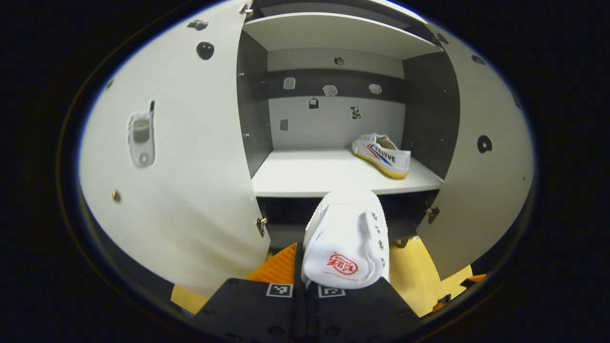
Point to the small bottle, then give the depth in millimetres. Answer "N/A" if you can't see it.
N/A
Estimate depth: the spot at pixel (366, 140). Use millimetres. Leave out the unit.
385
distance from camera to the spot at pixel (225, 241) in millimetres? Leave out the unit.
180
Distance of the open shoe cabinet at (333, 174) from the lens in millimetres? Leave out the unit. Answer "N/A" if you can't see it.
339
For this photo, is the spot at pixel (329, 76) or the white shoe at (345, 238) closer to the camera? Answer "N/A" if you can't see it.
white shoe at (345, 238)
